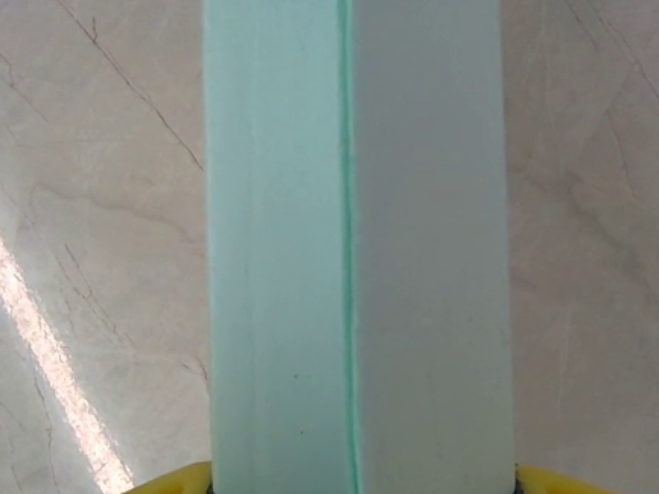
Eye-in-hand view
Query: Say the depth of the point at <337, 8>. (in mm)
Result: roughly 75 mm
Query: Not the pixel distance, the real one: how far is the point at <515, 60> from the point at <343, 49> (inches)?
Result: roughly 4.9 in
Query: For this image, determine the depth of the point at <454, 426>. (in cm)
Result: roughly 7.4 cm
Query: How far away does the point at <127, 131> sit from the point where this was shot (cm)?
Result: roughly 18.9 cm
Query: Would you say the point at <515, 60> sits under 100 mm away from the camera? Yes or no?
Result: no
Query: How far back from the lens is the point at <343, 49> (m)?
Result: roughly 0.075 m
